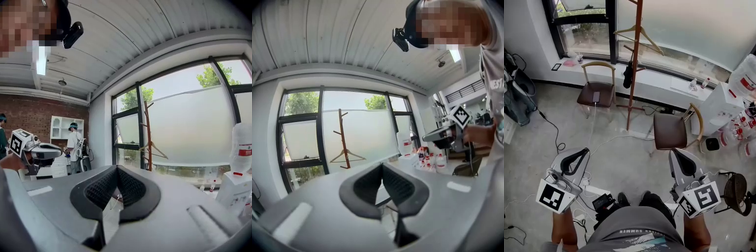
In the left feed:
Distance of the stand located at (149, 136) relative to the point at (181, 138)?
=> About 73 cm
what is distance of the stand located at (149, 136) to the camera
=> About 83 cm
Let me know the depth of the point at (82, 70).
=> About 138 cm
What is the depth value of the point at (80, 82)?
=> About 176 cm
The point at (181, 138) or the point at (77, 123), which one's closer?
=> The point at (181, 138)
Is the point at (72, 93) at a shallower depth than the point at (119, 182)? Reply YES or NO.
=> NO
